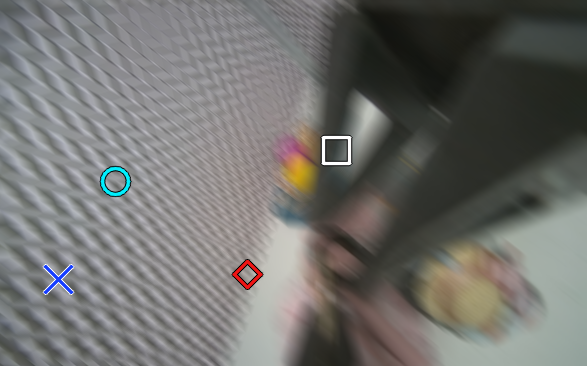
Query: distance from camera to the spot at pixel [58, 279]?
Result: 411 mm.
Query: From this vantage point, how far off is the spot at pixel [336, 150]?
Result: 88 mm.
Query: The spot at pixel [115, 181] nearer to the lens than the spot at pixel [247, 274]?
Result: Yep.
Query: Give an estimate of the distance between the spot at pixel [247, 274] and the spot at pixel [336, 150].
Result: 637 mm.
